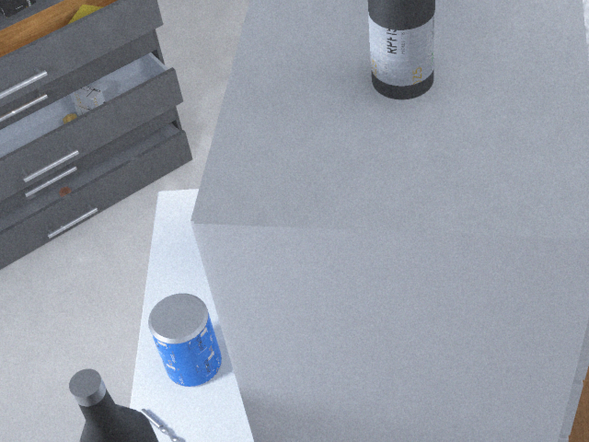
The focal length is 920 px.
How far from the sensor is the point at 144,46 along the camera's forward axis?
2069 millimetres

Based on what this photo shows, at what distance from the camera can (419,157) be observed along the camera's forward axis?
27.78 inches

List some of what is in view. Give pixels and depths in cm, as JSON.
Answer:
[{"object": "can", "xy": [185, 339], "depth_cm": 110.8}]

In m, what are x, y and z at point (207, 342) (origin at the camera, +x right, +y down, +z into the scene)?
(-0.107, 0.149, 1.140)

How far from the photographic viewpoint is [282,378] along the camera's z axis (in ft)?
2.764

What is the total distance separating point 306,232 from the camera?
67.4 centimetres

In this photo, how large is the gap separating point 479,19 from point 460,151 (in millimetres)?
163

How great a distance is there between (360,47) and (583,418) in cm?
56.8

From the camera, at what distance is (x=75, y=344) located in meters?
2.006

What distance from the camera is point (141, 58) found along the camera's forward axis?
2.197 metres

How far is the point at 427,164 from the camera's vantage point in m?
0.700

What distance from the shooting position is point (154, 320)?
112.8 cm

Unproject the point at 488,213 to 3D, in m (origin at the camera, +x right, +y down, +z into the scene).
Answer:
(0.140, -0.006, 0.663)
